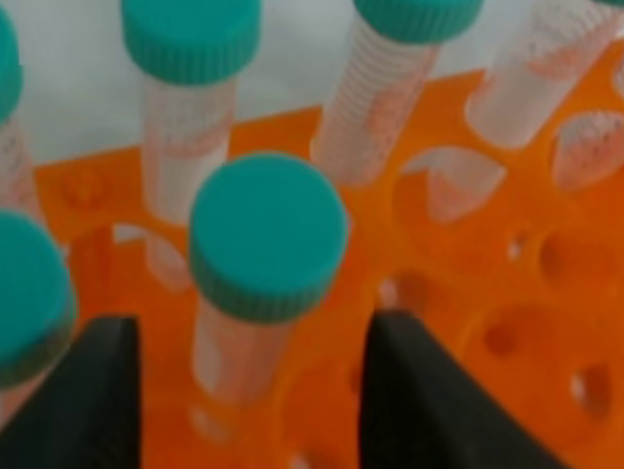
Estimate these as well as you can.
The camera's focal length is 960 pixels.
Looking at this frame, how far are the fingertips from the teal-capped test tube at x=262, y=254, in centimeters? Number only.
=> 1.9
